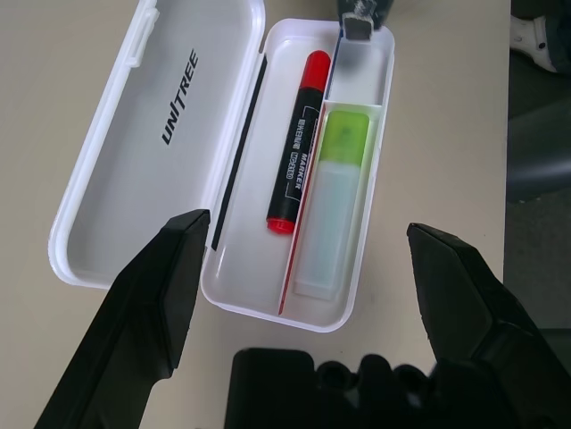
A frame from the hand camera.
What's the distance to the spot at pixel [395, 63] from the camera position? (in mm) About 238 millimetres
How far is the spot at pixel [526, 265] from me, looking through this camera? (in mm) About 967 millimetres
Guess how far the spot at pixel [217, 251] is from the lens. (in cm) About 21.3 centimetres
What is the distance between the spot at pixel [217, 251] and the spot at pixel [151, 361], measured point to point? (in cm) About 13.2 centimetres
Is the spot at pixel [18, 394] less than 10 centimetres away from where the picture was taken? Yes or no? No
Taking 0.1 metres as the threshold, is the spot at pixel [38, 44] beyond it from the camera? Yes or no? Yes
